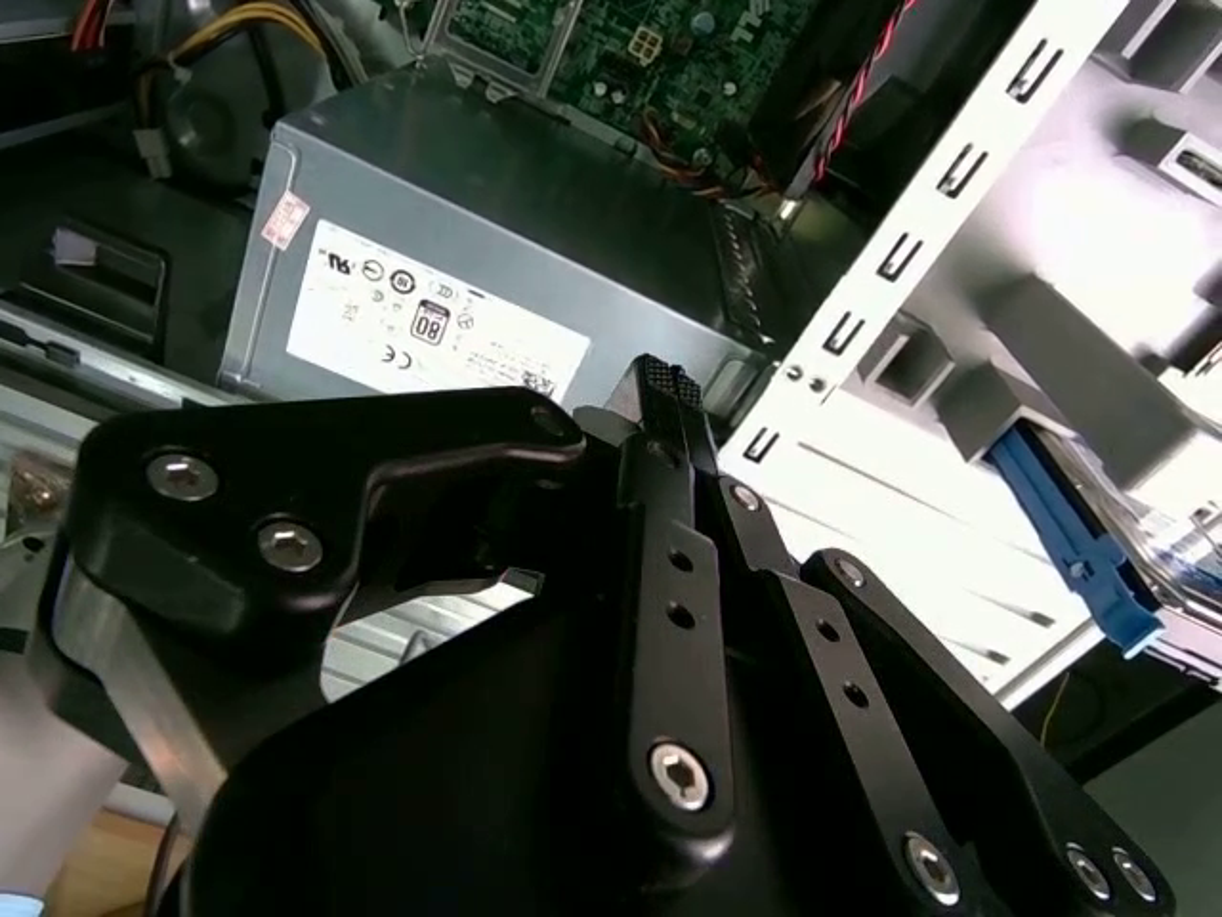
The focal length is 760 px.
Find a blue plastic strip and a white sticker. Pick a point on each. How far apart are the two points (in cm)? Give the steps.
Blue plastic strip: pixel (1089, 562), depth ≈ 28.1 cm
White sticker: pixel (384, 319), depth ≈ 20.9 cm
Difference across the image ≈ 25.5 cm
Depth difference = 28.1 - 20.9 = 7.2 cm
Distance = √(difference across the image² + depth difference²) = √(25.5² + 7.2²) = 26.5 cm
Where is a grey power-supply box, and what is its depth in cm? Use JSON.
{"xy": [447, 239], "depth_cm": 19.5}
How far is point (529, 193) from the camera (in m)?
0.223
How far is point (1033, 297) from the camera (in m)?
0.338
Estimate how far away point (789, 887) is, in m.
0.067
